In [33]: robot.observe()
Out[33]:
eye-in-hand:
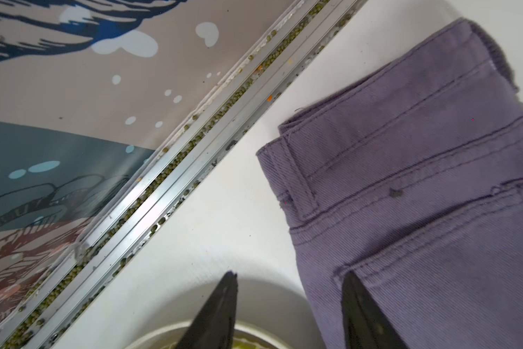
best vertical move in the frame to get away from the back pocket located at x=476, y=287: up
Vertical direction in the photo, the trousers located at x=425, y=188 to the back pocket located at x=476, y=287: down.
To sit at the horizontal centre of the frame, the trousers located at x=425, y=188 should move left.
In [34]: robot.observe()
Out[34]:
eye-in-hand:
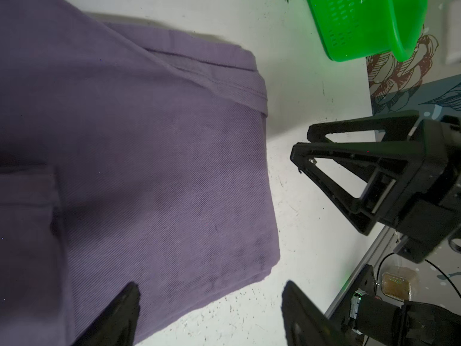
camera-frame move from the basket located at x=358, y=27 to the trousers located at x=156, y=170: 259mm to the left, 200mm down and 140mm back
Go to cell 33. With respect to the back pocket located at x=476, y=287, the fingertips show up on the left side of the frame.
